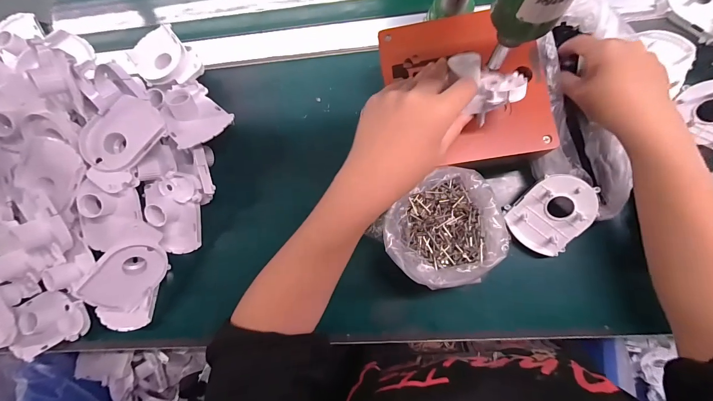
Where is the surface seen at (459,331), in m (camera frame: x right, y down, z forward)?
(0.114, 0.146, 0.364)

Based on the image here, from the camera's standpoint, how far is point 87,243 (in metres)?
0.372

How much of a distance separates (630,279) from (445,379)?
9.68 inches

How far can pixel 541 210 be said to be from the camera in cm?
34.1

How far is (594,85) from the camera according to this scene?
304 mm

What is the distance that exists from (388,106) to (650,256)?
0.290 meters

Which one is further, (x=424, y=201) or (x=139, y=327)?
(x=139, y=327)

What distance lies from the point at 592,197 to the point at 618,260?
0.092m

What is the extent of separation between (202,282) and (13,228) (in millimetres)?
200

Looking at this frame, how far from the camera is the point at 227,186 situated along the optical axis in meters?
0.407

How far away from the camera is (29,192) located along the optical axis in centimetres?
34.9

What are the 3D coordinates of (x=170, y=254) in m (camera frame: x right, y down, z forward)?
(-0.223, 0.065, 0.393)

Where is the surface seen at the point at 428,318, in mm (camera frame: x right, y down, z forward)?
(80, 132, 366)

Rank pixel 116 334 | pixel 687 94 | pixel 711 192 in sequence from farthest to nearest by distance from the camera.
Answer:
pixel 116 334 → pixel 687 94 → pixel 711 192

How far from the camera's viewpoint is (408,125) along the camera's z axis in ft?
0.782

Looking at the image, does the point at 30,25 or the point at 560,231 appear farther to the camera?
the point at 30,25

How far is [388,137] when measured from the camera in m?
0.245

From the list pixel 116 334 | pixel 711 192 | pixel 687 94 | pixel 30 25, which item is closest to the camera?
pixel 711 192

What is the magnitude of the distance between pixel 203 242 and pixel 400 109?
0.976ft

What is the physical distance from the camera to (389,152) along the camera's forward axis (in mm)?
246

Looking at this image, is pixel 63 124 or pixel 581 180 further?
pixel 63 124

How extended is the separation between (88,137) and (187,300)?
0.705ft

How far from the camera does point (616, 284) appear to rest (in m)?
0.349
